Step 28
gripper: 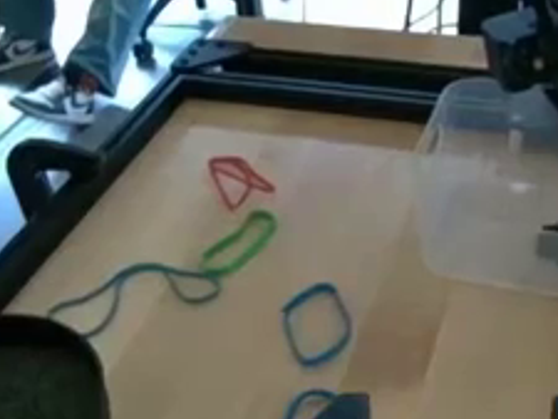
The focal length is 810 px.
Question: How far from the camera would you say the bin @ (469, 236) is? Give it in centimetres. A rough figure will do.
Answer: about 51 cm

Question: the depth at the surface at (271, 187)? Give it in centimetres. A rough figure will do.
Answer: about 64 cm

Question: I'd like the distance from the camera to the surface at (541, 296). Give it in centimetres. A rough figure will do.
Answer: about 51 cm

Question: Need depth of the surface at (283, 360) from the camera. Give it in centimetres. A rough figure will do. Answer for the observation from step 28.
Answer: about 49 cm

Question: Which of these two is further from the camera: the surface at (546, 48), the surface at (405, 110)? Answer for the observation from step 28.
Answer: the surface at (405, 110)

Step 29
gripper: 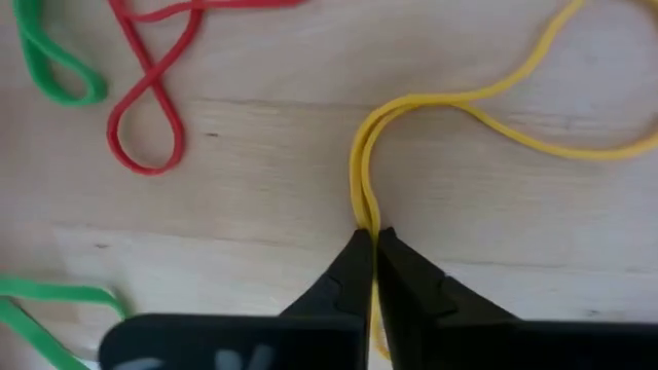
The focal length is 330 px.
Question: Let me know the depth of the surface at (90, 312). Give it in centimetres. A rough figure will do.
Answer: about 13 cm

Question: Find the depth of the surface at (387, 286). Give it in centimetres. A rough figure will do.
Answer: about 8 cm

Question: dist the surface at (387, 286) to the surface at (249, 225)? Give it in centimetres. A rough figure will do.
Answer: about 5 cm

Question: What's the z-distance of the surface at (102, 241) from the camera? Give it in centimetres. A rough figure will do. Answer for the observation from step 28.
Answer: about 61 cm

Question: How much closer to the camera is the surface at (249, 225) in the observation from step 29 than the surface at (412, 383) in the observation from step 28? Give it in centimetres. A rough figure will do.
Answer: 36 cm

